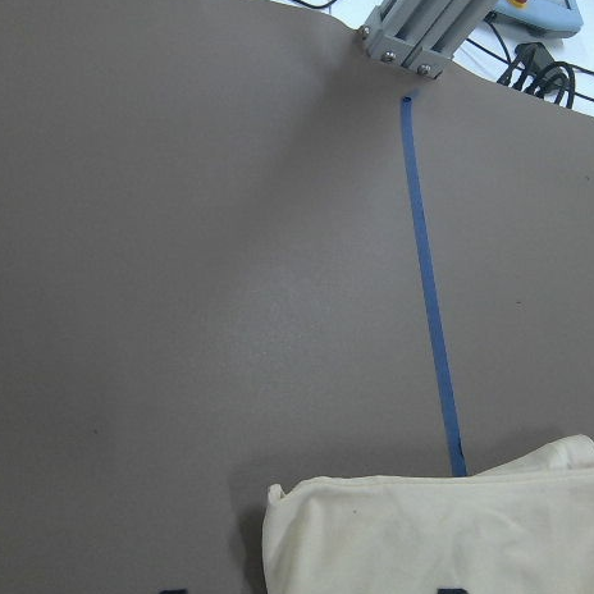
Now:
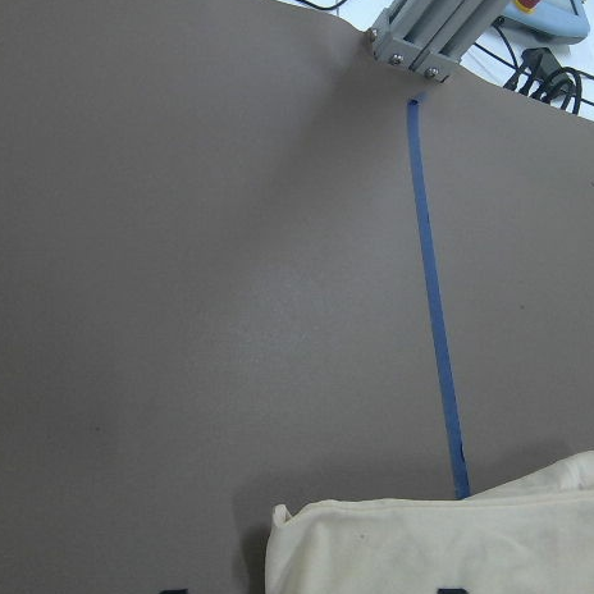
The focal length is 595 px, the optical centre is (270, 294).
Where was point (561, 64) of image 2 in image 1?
[554, 58]
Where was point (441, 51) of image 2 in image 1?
[432, 48]
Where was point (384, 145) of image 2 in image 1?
[376, 139]
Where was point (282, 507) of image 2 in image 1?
[277, 486]
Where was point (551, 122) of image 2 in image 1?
[544, 116]
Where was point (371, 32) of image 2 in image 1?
[363, 30]
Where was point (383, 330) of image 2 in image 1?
[376, 318]
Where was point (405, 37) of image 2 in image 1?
[396, 35]
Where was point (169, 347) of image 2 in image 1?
[169, 335]
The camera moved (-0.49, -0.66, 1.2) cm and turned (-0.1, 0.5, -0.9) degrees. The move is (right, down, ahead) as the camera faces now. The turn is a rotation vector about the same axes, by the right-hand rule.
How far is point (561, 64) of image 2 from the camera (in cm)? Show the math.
Match in image 1: (554, 58)
Lens distortion: small
Without the rotation = (554, 58) rotated by (0.1, -0.5, 0.9) degrees = (552, 62)
Disparity in x = 552 - 561 = -9 px, too small to triangulate
Depth ≈ 77.7 cm
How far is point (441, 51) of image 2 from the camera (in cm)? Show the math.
Match in image 1: (432, 48)
Lens distortion: small
Without the rotation = (432, 48) rotated by (0.1, -0.5, 0.9) degrees = (430, 50)
Disparity in x = 430 - 441 = -11 px
Pixels from centre = 430 - 270 = 160 px
Depth = (focal length · move right - pixels from centre · move ahead) / disparity = (595 · (-0.49) - 160 · 1.2) / (-11) = (-291.55 - 192) / (-11) = -483.55 / (-11) = 44.0 cm
